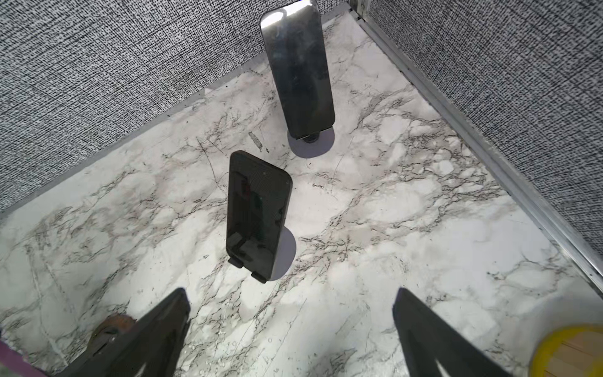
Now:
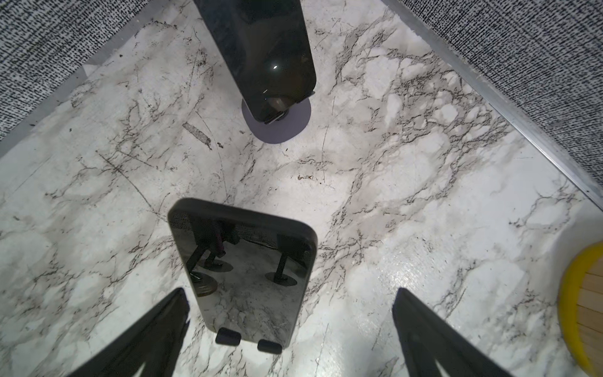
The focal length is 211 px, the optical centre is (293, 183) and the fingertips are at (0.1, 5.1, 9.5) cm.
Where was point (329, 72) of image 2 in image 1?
[354, 119]
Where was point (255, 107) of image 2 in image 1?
[291, 128]
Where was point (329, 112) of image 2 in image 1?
[347, 146]
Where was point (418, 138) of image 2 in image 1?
[414, 180]
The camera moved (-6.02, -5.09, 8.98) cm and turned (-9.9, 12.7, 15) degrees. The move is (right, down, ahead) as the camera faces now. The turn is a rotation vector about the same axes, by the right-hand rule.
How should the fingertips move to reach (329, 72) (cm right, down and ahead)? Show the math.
Same point in image 1: (354, 119)
Lens distortion: small
Without the rotation = (354, 119) rotated by (9.9, -12.7, -15) degrees = (285, 71)
Disparity in x = 285 - 329 = -44 px
Pixels from centre = 285 - 293 = -8 px
Depth = (focal length × move right - pixels from centre × move ahead) / disparity = (211 × (-6.02) - (-8) × 8.98) / (-44) = (-1270.22 - (-71.84)) / (-44) = -1198.38 / (-44) = 27.2 cm
Right of the camera ≈ 4.6 cm
Down from the camera ≈ -13.4 cm
Offset = (right, down, depth) - fingertips = (4.6, -13.4, 27.2) - (0.1, 5.1, 9.5) = (4.5, -18.5, 17.7) cm
Between the fingers? no
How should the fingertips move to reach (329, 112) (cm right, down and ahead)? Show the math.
Same point in image 1: (347, 146)
Lens distortion: small
Without the rotation = (347, 146) rotated by (9.9, -12.7, -15) degrees = (285, 102)
Disparity in x = 285 - 329 = -44 px
Pixels from centre = 285 - 293 = -8 px
Depth = (focal length × move right - pixels from centre × move ahead) / disparity = (211 × (-6.02) - (-8) × 8.98) / (-44) = (-1270.22 - (-71.84)) / (-44) = -1198.38 / (-44) = 27.2 cm
Right of the camera ≈ 4.7 cm
Down from the camera ≈ -8.5 cm
Offset = (right, down, depth) - fingertips = (4.7, -8.5, 27.2) - (0.1, 5.1, 9.5) = (4.6, -13.6, 17.7) cm
Between the fingers? no
